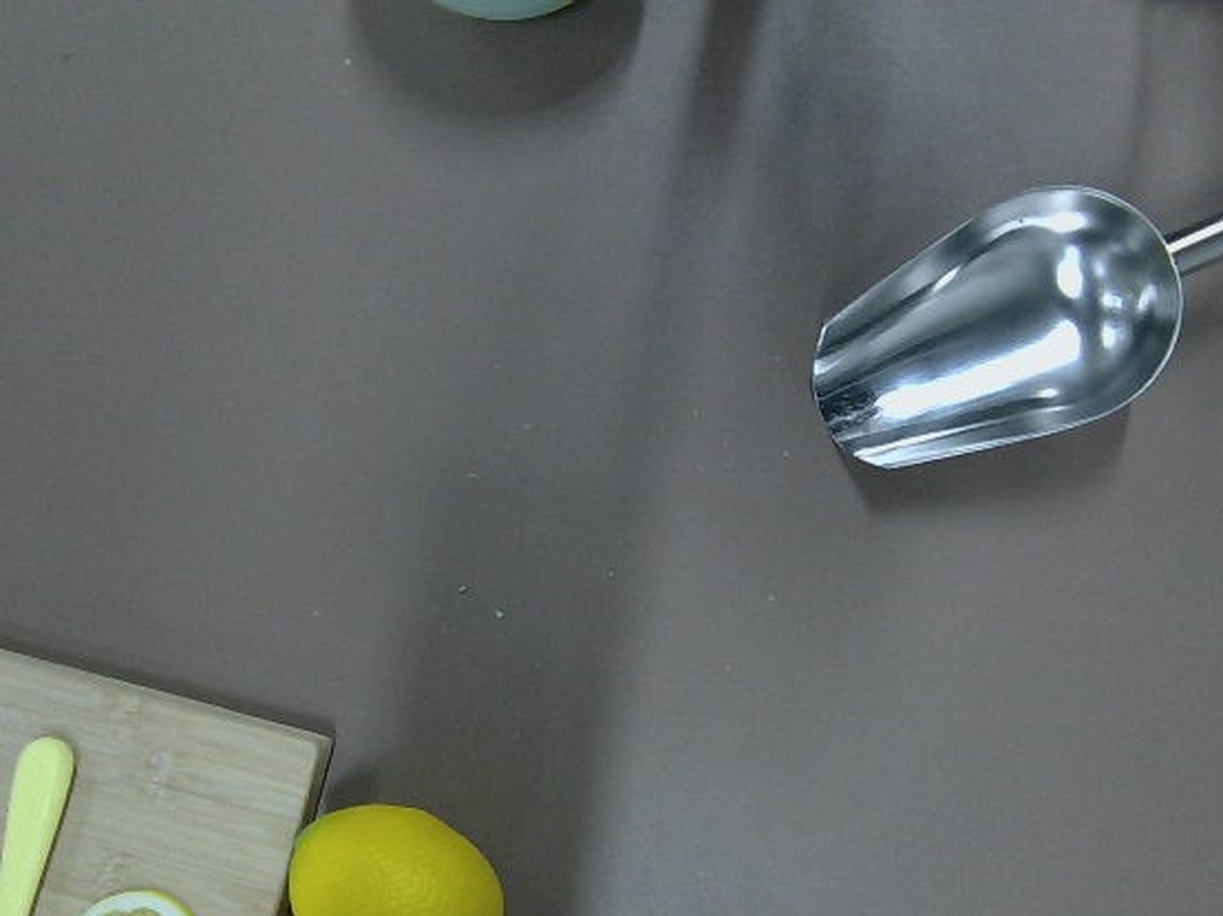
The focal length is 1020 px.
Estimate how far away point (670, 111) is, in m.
0.460
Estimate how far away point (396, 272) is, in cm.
45.7
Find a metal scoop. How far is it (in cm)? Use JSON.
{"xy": [1032, 321], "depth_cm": 42.3}
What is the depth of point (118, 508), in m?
0.450
